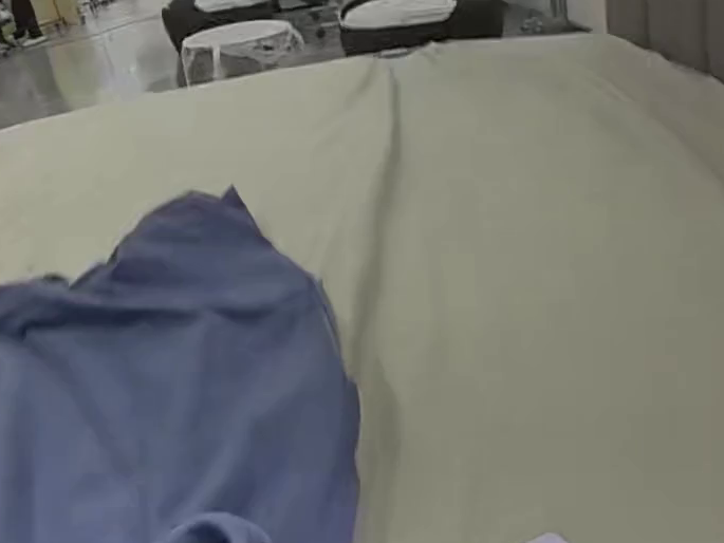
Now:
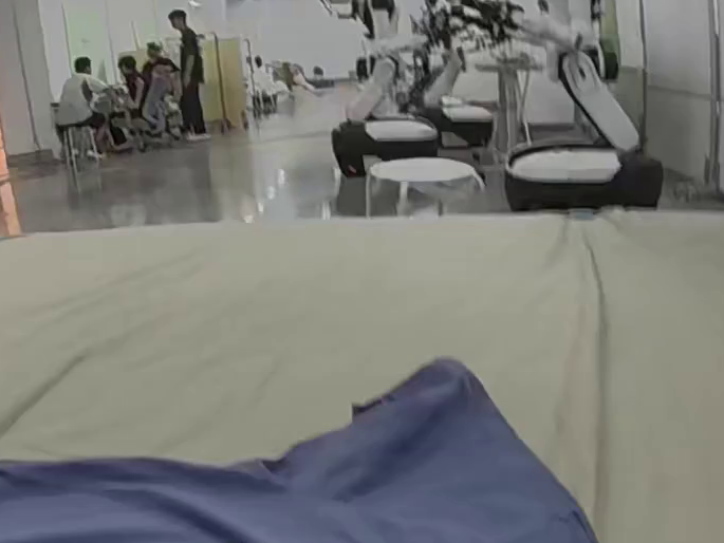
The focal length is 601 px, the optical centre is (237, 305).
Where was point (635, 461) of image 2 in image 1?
[416, 308]
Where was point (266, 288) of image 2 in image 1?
[44, 183]
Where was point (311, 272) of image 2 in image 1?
[93, 156]
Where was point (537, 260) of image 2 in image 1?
[336, 103]
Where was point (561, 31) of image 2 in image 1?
out of view
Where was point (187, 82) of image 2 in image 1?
out of view
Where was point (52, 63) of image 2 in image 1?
out of view
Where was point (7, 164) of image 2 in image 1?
out of view
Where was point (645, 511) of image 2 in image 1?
[422, 369]
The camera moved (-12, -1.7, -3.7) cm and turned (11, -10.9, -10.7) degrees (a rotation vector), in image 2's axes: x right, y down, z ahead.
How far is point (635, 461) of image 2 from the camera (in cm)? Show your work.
Same point in image 1: (416, 308)
Lens distortion: too large to triangulate
Depth ≈ 37.0 cm
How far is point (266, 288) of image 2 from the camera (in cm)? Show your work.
Same point in image 1: (44, 183)
Lens distortion: too large to triangulate
Depth ≈ 80.9 cm
